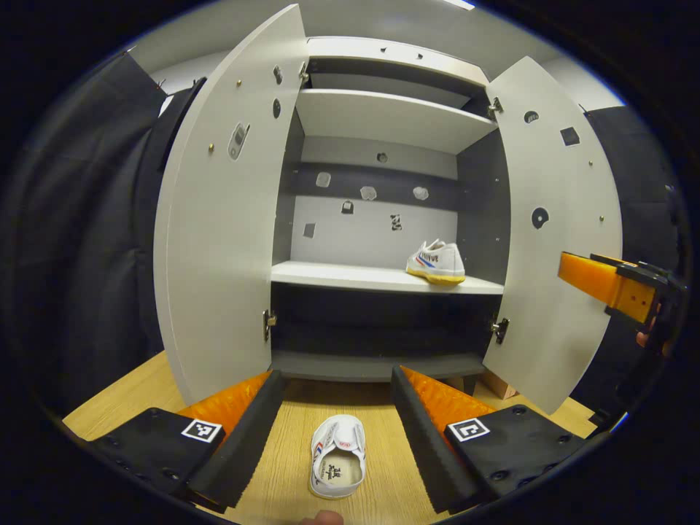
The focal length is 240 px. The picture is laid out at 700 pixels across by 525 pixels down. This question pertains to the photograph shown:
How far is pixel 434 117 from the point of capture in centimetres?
46.8

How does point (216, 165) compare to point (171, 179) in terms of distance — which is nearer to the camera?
point (171, 179)

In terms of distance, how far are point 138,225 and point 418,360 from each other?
110.4 centimetres

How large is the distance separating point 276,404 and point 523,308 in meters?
0.442

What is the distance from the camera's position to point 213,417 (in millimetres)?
73

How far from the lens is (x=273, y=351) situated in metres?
0.447

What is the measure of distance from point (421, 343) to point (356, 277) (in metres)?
0.283

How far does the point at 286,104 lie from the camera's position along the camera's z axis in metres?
0.327

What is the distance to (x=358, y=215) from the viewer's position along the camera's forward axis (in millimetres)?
701

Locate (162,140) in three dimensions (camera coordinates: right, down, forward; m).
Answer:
(-0.812, -0.626, 0.634)

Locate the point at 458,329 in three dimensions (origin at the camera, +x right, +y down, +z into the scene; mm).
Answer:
(316, 218, 599)

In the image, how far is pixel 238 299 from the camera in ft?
0.868

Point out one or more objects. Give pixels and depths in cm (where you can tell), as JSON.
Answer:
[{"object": "wooden floor", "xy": [279, 467]}, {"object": "shoe cabinet", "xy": [381, 109], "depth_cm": 47.7}]

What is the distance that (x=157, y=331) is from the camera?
76.0 centimetres

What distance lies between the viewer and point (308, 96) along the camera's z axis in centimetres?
42.4

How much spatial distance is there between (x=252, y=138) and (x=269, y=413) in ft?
1.032

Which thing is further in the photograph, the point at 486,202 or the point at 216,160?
the point at 486,202

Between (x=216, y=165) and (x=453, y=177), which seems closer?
(x=216, y=165)
